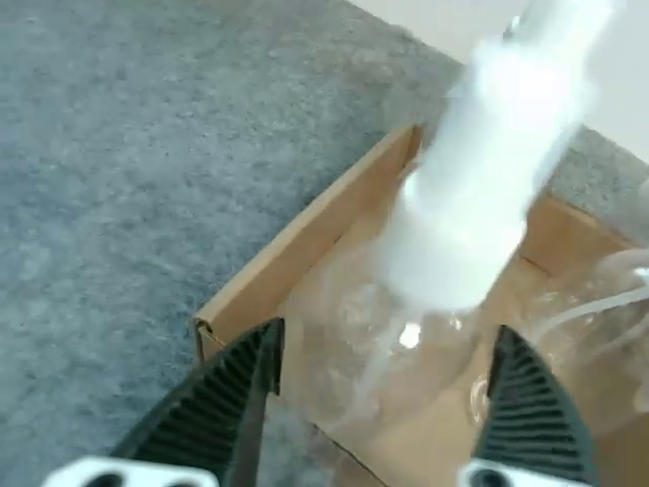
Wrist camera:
Estimate how far from the lens the cardboard box near <295, 255> is.
a. 18.9 cm
b. 90.9 cm
c. 8.6 cm
d. 41.4 cm
Answer:
a. 18.9 cm
Which has the lower depth value, point <89, 278> or point <352, 464>?
a. point <352, 464>
b. point <89, 278>
Answer:
a. point <352, 464>
Between point <247, 231> and point <99, 353>, which is at greater depth?
a. point <99, 353>
b. point <247, 231>
Answer:
b. point <247, 231>
What is the direct line distance between the cardboard box near <295, 255> and point <99, 353>?
a. 8.4 cm
b. 43.2 cm
c. 25.0 cm
d. 14.5 cm
Answer:
a. 8.4 cm
If I'm looking through this camera, how far away is point <92, 298>?
a. 10.7 cm
b. 18.9 cm
Answer:
b. 18.9 cm
